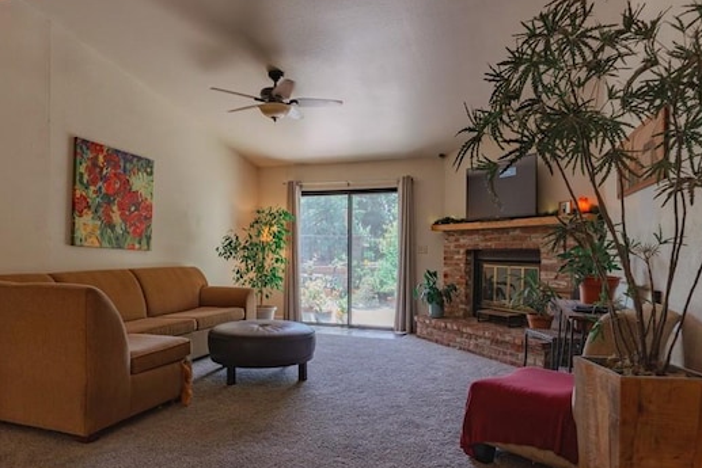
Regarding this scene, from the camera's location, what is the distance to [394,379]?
388 centimetres

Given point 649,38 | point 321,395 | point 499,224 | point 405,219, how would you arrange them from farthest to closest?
point 405,219, point 499,224, point 321,395, point 649,38

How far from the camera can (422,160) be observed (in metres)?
6.54

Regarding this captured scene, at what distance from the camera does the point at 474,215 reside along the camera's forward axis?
5.85 meters

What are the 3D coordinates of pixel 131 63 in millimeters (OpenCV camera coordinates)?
(-2169, -1680, 4466)

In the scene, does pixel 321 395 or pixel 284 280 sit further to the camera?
pixel 284 280

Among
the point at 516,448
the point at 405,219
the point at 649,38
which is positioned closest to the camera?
the point at 649,38

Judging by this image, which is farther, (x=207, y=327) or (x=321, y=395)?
(x=207, y=327)

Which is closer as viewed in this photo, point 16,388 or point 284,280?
point 16,388

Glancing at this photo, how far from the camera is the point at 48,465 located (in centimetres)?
214

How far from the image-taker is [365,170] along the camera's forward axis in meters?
6.76

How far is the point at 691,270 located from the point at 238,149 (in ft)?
18.9

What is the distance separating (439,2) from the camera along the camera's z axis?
3282mm

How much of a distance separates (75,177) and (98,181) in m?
0.26

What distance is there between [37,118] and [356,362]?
354 centimetres

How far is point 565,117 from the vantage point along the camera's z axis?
1513mm

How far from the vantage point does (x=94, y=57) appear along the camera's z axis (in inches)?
169

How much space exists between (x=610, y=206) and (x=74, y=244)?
4.98 m

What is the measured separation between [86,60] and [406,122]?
334 centimetres

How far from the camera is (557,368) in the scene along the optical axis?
3631 mm

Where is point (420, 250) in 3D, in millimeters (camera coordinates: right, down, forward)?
(980, 239, 6468)

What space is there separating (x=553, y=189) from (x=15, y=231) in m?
5.27

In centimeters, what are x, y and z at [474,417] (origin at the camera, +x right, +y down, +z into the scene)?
(64, 95, 232)
